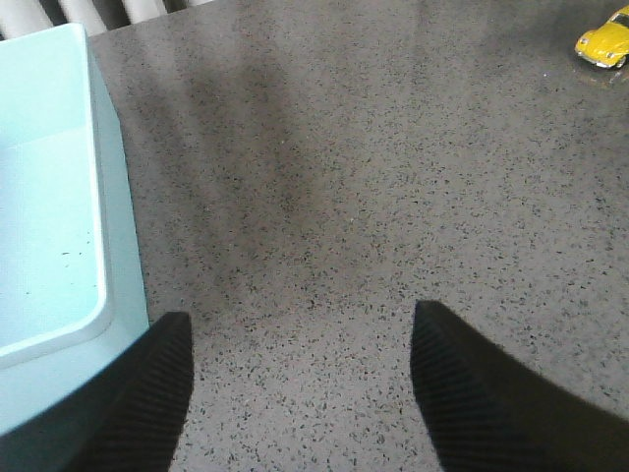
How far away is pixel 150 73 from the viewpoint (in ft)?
1.829

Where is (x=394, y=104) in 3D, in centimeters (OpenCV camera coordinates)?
(7.8, -10.8, 47.5)

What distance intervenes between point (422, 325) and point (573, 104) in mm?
419

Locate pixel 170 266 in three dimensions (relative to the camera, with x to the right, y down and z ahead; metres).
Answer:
(-0.113, 0.041, 0.376)

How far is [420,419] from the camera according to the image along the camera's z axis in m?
0.285

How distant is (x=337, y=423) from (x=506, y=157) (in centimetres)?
26.1

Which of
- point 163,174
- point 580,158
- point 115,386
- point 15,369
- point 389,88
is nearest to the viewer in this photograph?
point 115,386

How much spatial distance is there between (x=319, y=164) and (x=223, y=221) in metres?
0.100

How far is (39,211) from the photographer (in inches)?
16.74

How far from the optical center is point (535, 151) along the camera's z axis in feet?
1.361

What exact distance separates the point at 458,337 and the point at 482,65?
0.468 meters

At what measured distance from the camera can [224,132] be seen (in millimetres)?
476

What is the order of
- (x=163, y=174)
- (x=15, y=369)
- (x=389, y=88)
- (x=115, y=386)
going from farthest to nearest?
(x=389, y=88) > (x=163, y=174) > (x=15, y=369) > (x=115, y=386)

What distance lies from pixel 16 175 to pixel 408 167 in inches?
14.42

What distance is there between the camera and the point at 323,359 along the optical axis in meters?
0.315

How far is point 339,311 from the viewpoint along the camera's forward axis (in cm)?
33.5

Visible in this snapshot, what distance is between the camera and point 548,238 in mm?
357

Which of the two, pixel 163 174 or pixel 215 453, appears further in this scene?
pixel 163 174

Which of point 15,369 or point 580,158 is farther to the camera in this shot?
point 580,158

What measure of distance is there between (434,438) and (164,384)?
0.182 ft

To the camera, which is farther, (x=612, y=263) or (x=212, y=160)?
(x=212, y=160)

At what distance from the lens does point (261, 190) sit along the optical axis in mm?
419

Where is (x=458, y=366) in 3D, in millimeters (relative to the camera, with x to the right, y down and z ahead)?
(26, 28, 88)
